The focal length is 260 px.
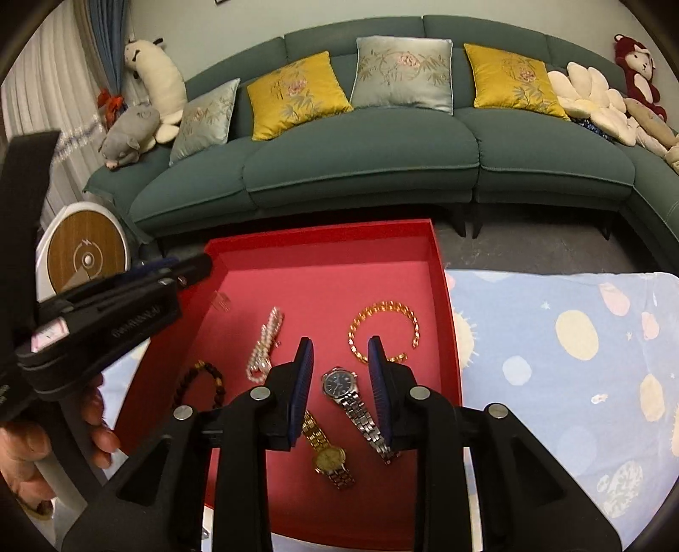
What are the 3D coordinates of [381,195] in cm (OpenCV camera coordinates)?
(11.9, -22.7, 71.6)

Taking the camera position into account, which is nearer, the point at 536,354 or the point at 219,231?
the point at 536,354

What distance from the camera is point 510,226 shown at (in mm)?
819

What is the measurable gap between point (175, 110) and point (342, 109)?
113.5 cm

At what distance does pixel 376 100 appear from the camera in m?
0.85

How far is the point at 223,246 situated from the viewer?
0.27 metres

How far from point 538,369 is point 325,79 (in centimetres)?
116.4

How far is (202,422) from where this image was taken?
0.06 m

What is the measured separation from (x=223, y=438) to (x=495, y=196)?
2.706 ft

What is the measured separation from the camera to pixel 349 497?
0.386ft

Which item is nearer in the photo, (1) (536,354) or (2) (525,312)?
(1) (536,354)

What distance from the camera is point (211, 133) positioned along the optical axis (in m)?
0.96

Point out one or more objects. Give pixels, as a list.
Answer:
- red tray (437, 305)

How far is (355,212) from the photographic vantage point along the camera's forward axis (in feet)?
3.48

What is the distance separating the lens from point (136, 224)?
3.081ft

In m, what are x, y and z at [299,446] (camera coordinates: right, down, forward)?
(-0.028, 0.117, 0.149)

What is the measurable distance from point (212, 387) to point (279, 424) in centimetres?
16.5

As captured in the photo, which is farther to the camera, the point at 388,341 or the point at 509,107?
the point at 509,107
